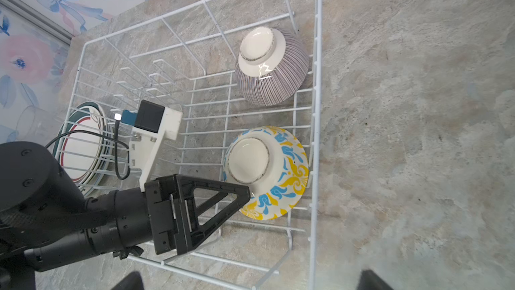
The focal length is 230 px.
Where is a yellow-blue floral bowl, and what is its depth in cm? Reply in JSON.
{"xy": [265, 159], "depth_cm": 23.8}
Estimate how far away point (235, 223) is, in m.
0.343
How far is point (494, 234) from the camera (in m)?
0.222
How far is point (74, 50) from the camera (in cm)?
71.7
